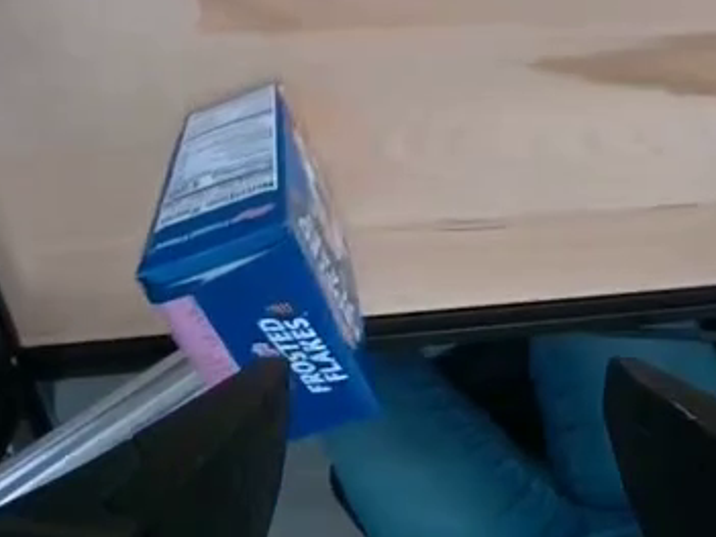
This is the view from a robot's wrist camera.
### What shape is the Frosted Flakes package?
It is a rectangular box shape with flat sides.

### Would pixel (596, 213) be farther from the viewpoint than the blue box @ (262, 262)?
Yes

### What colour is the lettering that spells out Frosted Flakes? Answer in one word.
White

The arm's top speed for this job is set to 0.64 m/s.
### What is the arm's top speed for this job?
The arm's top speed is 0.64 m/s.

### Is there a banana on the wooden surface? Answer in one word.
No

